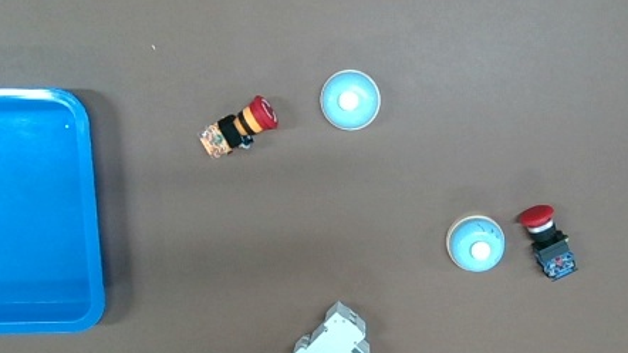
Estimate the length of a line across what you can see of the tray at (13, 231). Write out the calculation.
True size ≈ 25.8 cm
Opposite edges: (11, 89), (15, 331)
Size in pixels = √((15 − 11)² + (331 − 89)²) = 242 px
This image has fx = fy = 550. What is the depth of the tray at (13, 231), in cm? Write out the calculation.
Depth = focal length × true size / size in pixels = 550 × 25.8 / 242 = 58.6 cm
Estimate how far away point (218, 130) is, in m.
0.570
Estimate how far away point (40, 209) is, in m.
0.604
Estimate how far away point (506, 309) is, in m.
0.635
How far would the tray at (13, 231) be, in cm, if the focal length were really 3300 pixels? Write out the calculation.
Depth = focal length × true size / size in pixels = 3300 × 25.8 / 242 = 351.8 cm
